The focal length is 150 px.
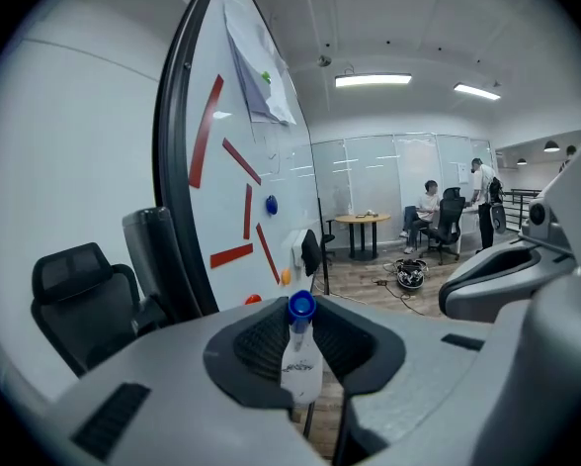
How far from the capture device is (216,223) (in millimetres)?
116

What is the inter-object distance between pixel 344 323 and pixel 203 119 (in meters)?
0.177

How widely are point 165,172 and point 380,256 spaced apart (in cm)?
289.6

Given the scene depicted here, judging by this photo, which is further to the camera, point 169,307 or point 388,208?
point 388,208

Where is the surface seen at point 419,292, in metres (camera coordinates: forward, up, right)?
(1.349, -0.718, 1.489)

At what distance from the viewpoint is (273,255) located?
0.223 metres

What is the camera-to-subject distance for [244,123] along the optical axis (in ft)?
0.512

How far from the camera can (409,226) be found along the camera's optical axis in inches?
98.48

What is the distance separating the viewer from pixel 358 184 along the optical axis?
2.781 m

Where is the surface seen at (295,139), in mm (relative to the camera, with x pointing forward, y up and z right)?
(489, 345, 18)

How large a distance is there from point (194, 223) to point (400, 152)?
3646mm

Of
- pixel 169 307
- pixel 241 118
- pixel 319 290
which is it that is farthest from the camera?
pixel 319 290

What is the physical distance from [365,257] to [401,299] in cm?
115.4

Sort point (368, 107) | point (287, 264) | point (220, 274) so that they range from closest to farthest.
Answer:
point (220, 274)
point (287, 264)
point (368, 107)

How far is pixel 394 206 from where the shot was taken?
8.691 feet

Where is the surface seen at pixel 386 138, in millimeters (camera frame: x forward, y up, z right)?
(2387, 1941, 1975)

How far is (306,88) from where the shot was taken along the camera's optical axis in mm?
2321

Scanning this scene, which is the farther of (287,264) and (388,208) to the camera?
(388,208)

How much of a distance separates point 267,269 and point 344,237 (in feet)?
9.778

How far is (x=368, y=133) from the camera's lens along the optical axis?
97.34 inches

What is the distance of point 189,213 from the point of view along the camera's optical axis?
0.088 meters

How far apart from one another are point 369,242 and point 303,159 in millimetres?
2700

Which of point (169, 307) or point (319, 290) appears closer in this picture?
point (169, 307)
